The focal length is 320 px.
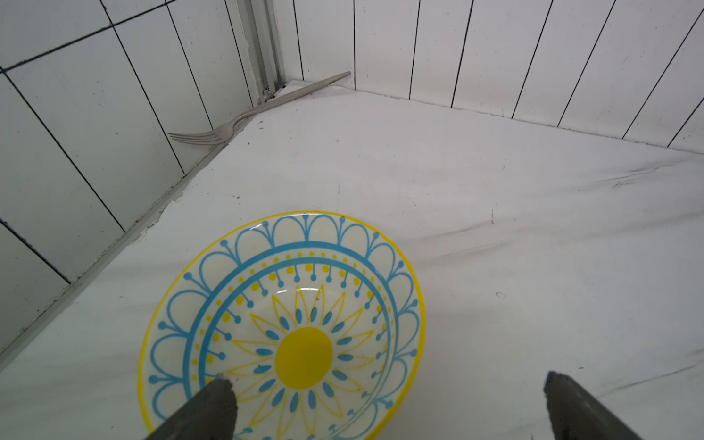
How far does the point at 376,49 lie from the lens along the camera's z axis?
0.383 metres

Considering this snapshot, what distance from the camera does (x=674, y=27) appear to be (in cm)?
28.2

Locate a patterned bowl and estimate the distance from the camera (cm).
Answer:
(306, 355), 18.5 cm

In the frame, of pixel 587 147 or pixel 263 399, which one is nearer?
pixel 263 399

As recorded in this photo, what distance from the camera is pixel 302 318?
0.198 meters

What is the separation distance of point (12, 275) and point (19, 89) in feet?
0.410

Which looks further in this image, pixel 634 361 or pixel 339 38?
pixel 339 38

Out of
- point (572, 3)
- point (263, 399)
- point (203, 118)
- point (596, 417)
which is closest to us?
point (596, 417)

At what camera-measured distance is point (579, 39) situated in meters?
0.313

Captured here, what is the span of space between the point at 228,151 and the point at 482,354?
268 mm

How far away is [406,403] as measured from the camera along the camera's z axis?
0.168 meters

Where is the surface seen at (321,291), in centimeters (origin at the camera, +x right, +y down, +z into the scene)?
(-1.8, 4.2, 20.6)

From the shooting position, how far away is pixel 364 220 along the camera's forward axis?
250 mm

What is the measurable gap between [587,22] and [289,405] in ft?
1.364

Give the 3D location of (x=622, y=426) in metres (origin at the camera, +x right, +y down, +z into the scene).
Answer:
(0.060, 0.043, 0.067)

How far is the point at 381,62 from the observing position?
391mm

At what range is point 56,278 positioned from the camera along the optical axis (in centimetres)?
27.6

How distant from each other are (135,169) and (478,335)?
331mm

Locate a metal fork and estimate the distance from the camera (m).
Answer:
[289, 96], 0.384 m
